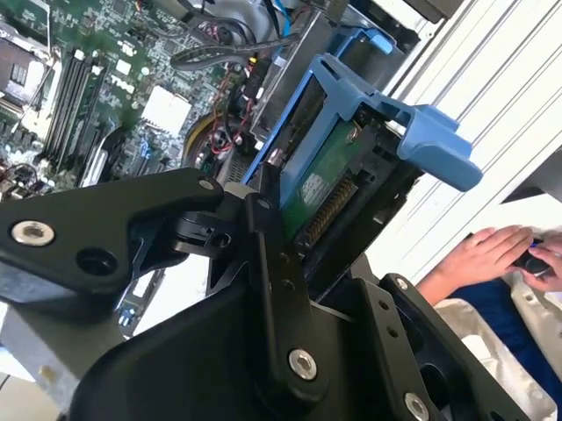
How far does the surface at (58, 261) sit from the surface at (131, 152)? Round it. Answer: Around 40 cm.
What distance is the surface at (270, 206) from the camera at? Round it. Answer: Around 12 cm.
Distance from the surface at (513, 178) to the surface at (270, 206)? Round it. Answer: Around 47 cm.
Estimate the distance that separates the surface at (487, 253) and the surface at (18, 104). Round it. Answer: Around 74 cm.
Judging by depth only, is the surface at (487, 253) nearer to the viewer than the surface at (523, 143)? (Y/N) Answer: N.
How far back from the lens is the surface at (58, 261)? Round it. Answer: Around 6 cm.
